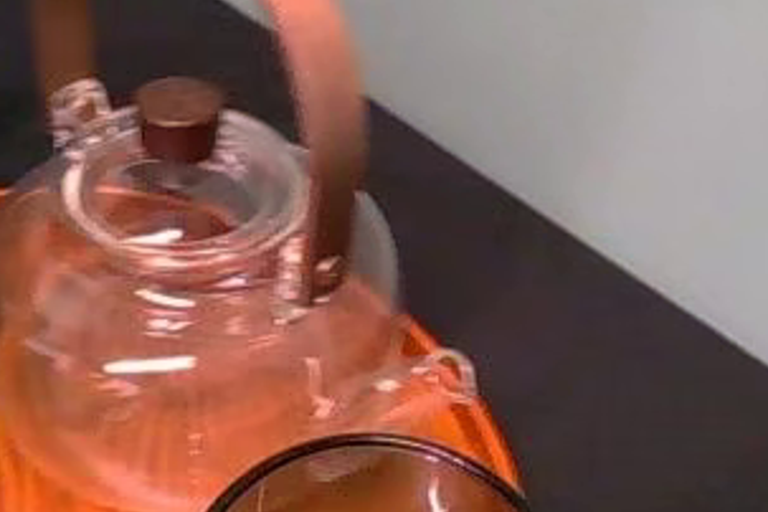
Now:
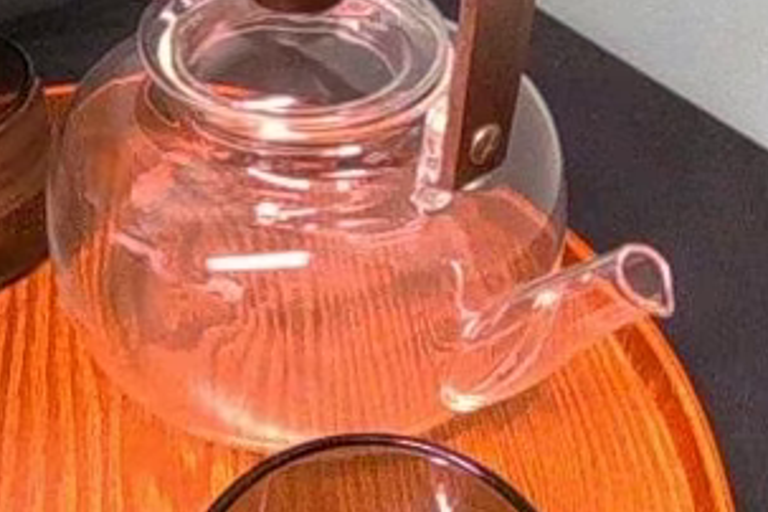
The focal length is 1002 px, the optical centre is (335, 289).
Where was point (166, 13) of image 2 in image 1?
[68, 153]
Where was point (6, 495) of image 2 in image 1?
out of view
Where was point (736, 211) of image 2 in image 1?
[549, 292]
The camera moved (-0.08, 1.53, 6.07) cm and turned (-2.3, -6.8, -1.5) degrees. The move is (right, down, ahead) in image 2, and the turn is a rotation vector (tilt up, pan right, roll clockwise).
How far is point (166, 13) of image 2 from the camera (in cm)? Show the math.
Match in image 1: (68, 153)
Lens distortion: small
Corrected for the turn = (68, 153) rotated by (2.3, 6.8, 1.5) degrees = (195, 110)
Parallax in y = 110 - 13 = 97 px
Pixels from centre = 110 - 289 = -179 px
Depth = (focal length · move down - pixels from centre · move ahead) / parallax = (1002 · 1.53 - (-179) · 6.07) / 97 = (1533.06 - (-1086.53)) / 97 = 2619.59 / 97 = 27.0 cm
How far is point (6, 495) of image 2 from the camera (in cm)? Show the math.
Match in image 1: out of view, so can't triangulate
Depth ≈ 26.2 cm
